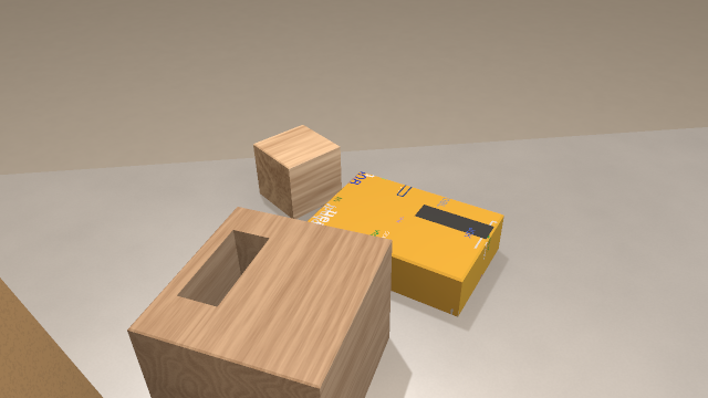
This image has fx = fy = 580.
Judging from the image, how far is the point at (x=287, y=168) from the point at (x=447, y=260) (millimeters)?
88
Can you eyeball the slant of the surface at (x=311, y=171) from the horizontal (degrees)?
90
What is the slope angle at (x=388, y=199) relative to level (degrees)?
0
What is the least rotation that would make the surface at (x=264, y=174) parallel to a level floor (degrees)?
90
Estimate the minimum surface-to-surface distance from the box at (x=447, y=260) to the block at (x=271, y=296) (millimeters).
22
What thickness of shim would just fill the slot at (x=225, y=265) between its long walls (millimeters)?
14
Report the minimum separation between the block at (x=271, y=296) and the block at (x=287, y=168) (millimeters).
56
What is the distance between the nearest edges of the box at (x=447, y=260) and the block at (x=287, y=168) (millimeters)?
12
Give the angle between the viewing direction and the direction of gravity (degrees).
55
